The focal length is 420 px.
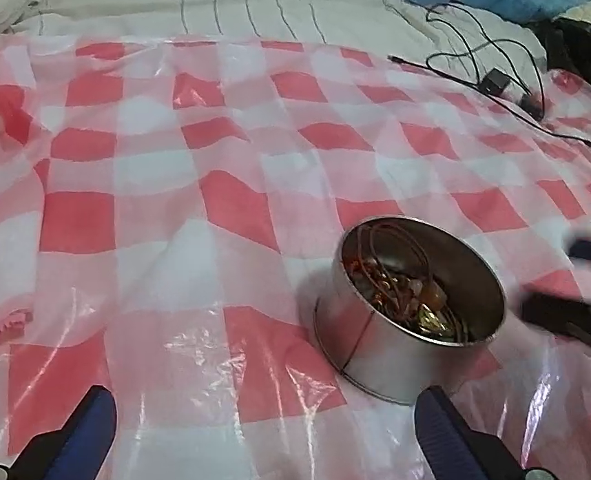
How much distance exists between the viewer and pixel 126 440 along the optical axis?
0.463 ft

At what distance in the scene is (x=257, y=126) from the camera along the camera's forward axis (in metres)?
0.38

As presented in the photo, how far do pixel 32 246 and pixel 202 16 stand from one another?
21.88 inches

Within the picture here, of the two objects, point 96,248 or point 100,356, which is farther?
point 96,248

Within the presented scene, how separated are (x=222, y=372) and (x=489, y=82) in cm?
71.3

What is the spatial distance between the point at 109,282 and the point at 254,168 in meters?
0.15

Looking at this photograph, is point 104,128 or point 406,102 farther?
point 406,102

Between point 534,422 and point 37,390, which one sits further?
point 534,422

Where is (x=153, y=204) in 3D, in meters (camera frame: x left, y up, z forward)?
(0.087, 0.023, 0.252)

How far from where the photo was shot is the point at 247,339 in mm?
191

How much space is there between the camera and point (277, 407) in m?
0.17

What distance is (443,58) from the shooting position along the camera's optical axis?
700 mm

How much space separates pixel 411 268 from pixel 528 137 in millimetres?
348

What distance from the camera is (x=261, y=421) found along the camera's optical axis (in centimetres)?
16.8

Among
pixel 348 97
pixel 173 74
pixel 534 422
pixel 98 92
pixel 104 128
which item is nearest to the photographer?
pixel 534 422

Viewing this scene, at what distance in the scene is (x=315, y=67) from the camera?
0.49 m

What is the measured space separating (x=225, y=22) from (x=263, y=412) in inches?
24.45

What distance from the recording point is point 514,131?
483mm

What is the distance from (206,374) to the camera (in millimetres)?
172

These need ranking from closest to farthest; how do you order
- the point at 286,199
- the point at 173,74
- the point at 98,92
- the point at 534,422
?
the point at 534,422 < the point at 286,199 < the point at 98,92 < the point at 173,74

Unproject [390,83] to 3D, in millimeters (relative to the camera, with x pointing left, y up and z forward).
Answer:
(-125, 205, 520)

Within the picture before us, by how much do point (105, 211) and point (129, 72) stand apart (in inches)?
9.38

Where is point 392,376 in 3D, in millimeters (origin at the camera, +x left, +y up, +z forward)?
(-48, -66, 197)
